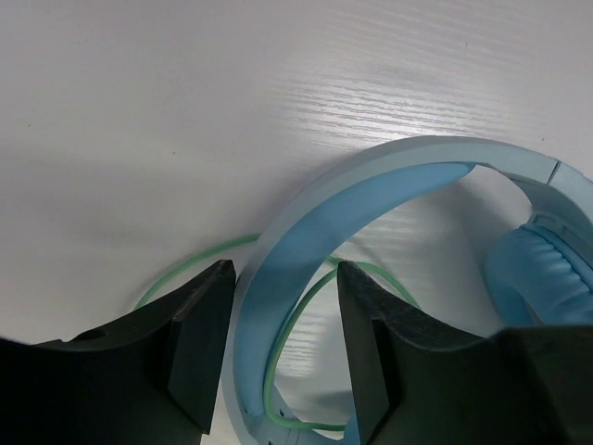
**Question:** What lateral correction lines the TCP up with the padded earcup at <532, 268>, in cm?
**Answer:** right 10.0

